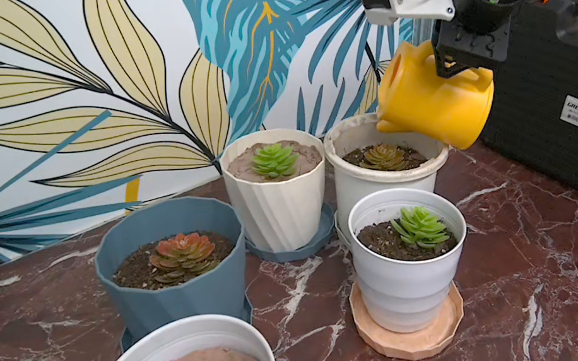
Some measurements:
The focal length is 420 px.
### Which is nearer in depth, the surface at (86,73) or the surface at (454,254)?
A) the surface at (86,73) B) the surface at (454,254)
B) the surface at (454,254)

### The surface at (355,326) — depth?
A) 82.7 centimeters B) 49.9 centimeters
B) 49.9 centimeters

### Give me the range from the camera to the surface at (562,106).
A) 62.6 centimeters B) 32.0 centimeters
A) 62.6 centimeters

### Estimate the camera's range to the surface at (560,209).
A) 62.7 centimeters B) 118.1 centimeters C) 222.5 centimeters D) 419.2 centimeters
A) 62.7 centimeters

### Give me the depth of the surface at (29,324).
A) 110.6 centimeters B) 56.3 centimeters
B) 56.3 centimeters

